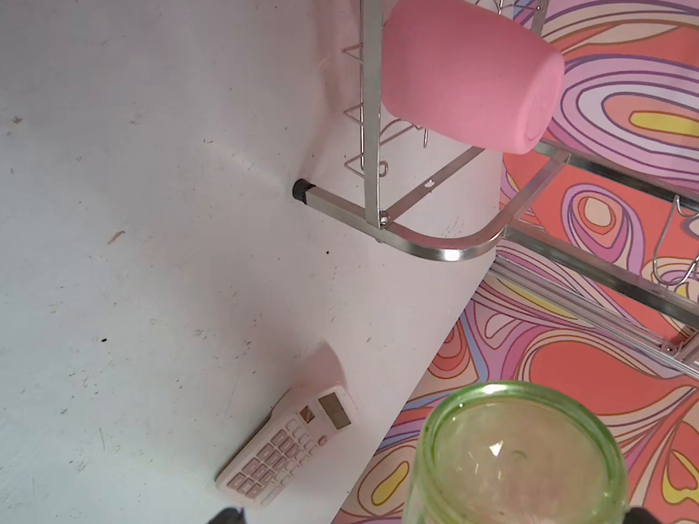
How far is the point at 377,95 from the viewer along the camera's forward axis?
9.71 inches

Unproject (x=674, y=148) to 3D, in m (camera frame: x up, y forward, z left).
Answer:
(0.152, 0.529, -0.459)

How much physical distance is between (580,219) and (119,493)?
75.5 centimetres

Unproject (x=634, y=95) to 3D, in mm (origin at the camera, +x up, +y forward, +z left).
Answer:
(212, 520, -384)

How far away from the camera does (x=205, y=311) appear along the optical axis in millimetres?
330

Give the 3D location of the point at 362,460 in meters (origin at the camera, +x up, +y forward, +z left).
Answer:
(-0.336, 0.746, -0.027)

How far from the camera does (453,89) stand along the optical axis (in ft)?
0.836

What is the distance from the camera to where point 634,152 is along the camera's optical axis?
574mm

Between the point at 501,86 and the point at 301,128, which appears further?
the point at 301,128

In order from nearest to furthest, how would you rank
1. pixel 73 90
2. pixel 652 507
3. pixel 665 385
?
pixel 73 90
pixel 652 507
pixel 665 385

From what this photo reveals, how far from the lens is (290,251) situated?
14.81 inches

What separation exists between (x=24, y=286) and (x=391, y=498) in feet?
2.393

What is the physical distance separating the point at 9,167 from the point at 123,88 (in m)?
0.058

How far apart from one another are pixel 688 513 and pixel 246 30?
3.044ft

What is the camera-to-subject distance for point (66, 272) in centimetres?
25.0

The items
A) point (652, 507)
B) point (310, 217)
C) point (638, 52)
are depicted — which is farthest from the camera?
point (652, 507)

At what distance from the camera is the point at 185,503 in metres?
0.398

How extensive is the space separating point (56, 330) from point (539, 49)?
0.302 m

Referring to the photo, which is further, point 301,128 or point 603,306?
point 603,306

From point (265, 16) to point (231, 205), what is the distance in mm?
111

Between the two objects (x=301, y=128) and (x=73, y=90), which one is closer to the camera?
(x=73, y=90)

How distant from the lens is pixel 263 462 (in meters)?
0.440

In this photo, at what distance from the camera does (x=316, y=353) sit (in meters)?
0.473
